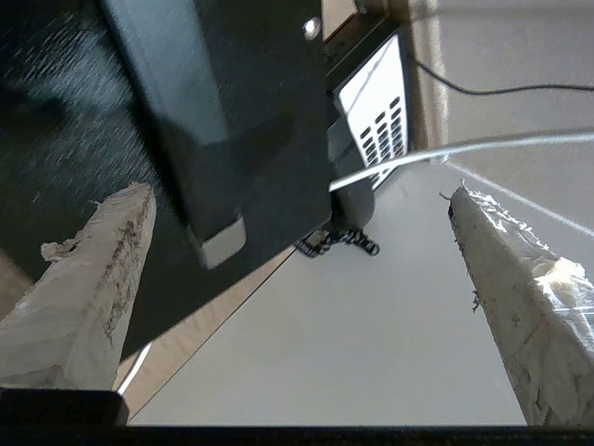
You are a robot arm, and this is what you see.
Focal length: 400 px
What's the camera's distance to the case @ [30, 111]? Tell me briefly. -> Maybe 128 mm.
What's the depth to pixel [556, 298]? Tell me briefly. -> Roughly 85 mm from the viewpoint.
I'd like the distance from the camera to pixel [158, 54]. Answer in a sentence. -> It's roughly 140 mm from the lens.
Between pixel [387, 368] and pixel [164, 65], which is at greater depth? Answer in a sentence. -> Pixel [387, 368], it's more distant.
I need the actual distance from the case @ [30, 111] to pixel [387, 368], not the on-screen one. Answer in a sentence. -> They're about 414 mm apart.
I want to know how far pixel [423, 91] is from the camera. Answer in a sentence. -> The camera is 439 mm from pixel [423, 91].
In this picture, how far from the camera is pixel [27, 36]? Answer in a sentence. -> Pixel [27, 36] sits about 117 mm away.
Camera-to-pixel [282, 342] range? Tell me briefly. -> 494 mm or so.
